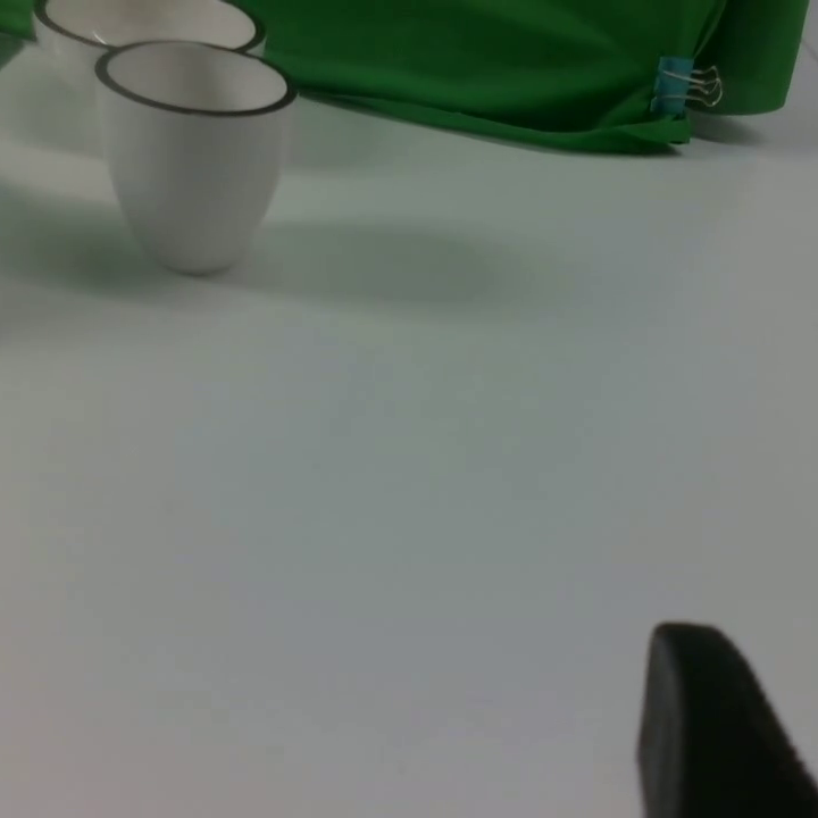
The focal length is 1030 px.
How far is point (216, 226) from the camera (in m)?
0.407
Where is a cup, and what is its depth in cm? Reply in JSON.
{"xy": [198, 189], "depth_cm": 39.0}
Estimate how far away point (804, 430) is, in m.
0.412
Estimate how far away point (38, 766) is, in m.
0.242
